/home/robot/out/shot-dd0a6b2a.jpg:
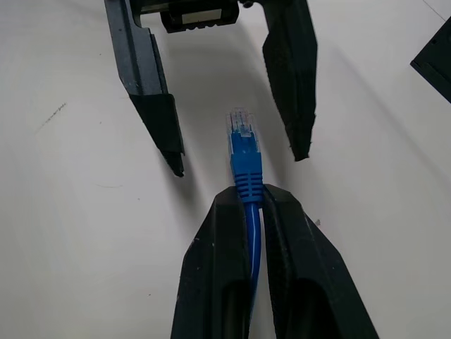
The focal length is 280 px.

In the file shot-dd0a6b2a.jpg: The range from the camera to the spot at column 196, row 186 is 0.14 metres.
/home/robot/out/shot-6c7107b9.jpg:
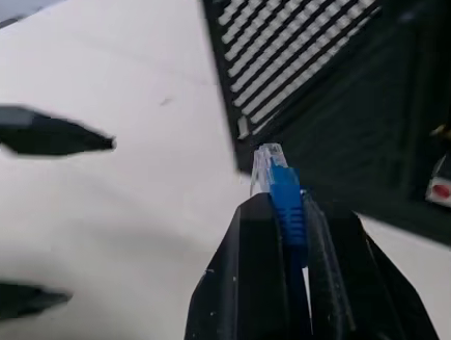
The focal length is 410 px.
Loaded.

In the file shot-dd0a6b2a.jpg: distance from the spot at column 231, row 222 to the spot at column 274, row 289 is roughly 0.02 metres
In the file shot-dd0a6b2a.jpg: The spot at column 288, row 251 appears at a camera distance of 0.07 metres.
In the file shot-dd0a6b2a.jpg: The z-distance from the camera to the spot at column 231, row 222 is 0.07 metres.
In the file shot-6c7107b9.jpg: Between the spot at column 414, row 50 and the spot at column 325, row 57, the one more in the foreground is the spot at column 414, row 50.
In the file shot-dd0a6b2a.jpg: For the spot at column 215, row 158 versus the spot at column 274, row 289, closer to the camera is the spot at column 274, row 289.
